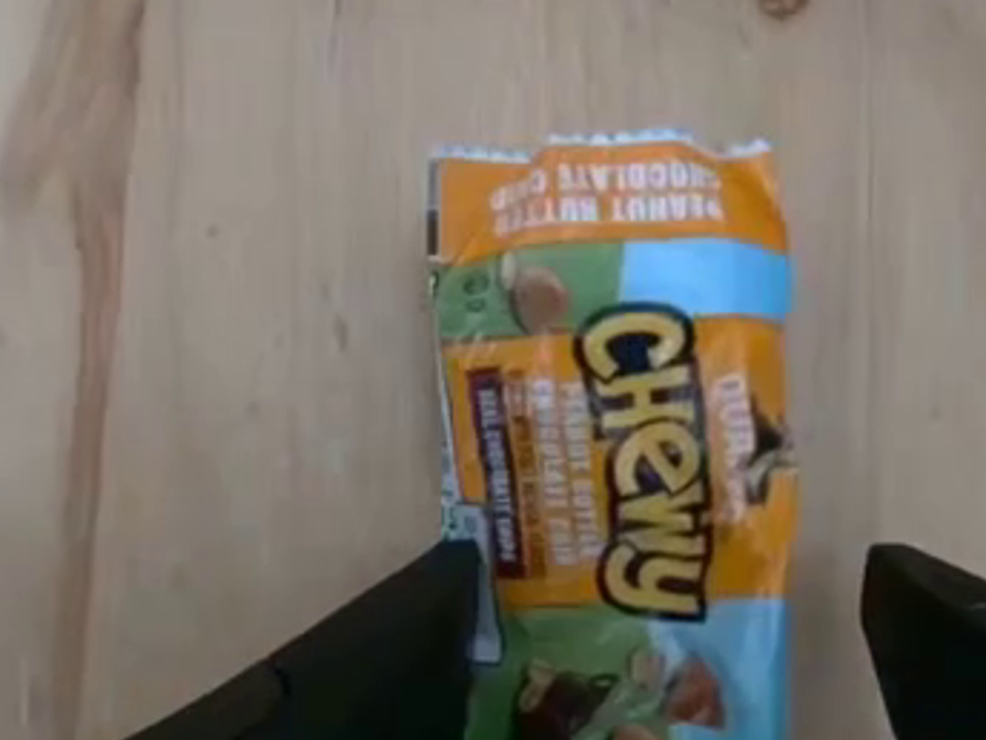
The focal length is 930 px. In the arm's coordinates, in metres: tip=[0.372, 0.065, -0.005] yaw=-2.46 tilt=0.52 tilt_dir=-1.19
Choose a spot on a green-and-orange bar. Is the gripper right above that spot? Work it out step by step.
Green-and-orange bar: pixel (609, 629)
Going straight down, the gripper lands at: (672, 581)
Offset right in the picture ≈ -0.012 m
Offset up in the picture ≈ -0.003 m
Picture right, in the arm's axes = (cos(yaw), sin(yaw)) = (cos(-2.46), sin(-2.46)) = (-0.777, -0.630)
Picture up, in the arm's axes = (-sin(yaw), cos(yaw)) = (0.630, -0.777)
Move = offset right * picture right + offset up * picture up = -0.012 * (-0.777, -0.630) + (-0.003) * (0.630, -0.777) = (0.007, 0.010) m
New position = tip + move = (0.372, 0.065) + (0.007, 0.010) = (0.379, 0.075) m
Length of the move = sqrt(0.007^2 + 0.010^2) = 0.012 m
Lined up (within 0.02 m)? 0.012 < 0.02, so yes
